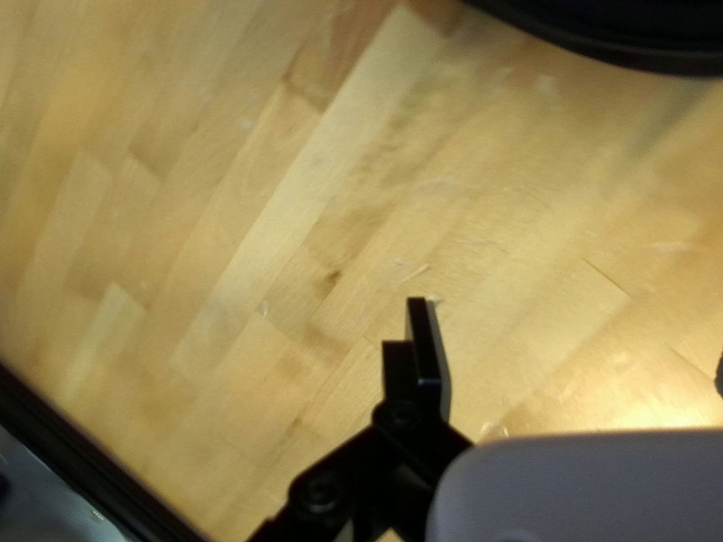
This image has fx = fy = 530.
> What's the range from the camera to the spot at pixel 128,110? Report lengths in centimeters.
29.2 cm
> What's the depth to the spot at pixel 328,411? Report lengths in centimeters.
30.3 cm
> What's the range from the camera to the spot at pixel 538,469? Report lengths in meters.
0.074 m
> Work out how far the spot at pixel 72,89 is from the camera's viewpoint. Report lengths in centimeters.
29.9 cm
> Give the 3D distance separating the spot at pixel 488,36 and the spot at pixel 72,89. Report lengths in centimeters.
22.8 cm
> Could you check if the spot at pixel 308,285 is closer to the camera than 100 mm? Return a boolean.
False
